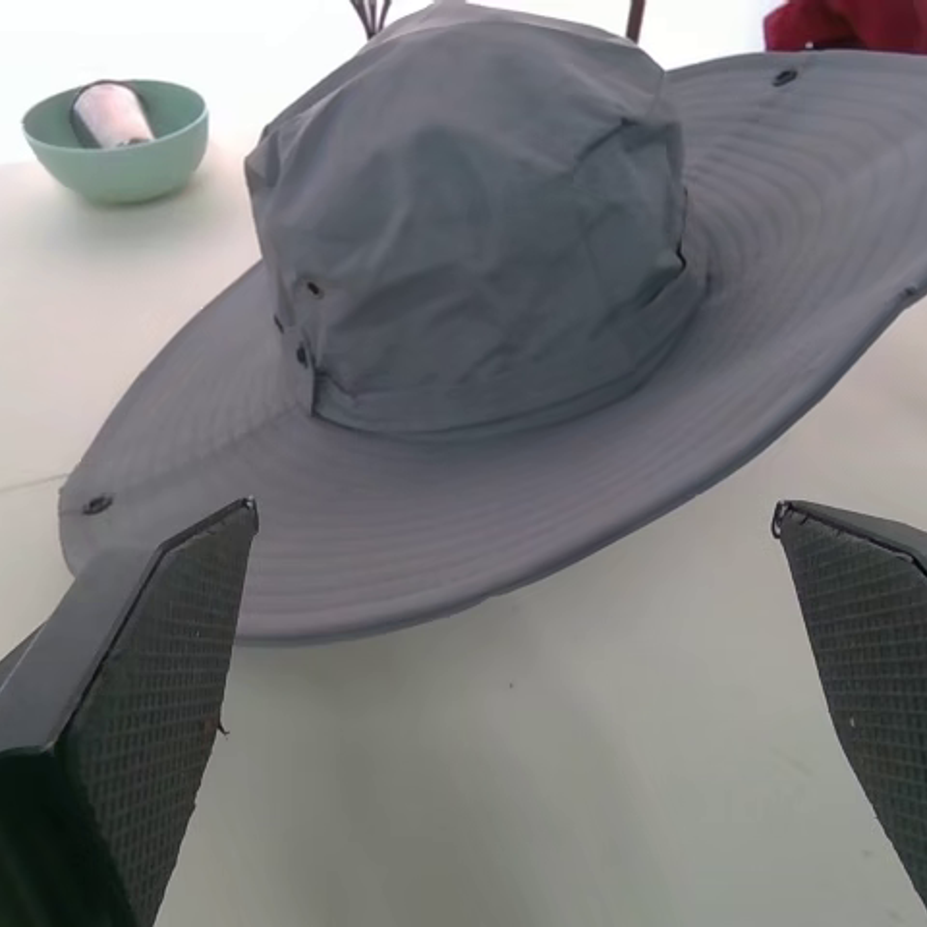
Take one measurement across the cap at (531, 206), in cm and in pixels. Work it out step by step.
True size ≈ 13.5 cm
Endpoints: (262, 255), (680, 179)
Apparent size = √((680 - 262)² + (255 - 179)²) = 425 px
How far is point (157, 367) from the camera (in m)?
0.321
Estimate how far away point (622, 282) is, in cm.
22.6
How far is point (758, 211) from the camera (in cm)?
23.8
